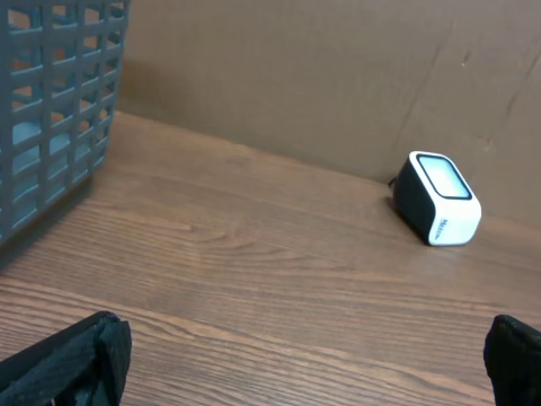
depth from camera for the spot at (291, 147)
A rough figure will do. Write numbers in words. Sixty-three centimetres
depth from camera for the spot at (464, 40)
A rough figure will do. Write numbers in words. Fifty-one centimetres
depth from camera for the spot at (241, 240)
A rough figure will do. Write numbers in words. Forty centimetres
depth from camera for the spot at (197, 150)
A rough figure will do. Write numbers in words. Fifty-six centimetres
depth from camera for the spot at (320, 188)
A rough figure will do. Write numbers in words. Fifty-five centimetres
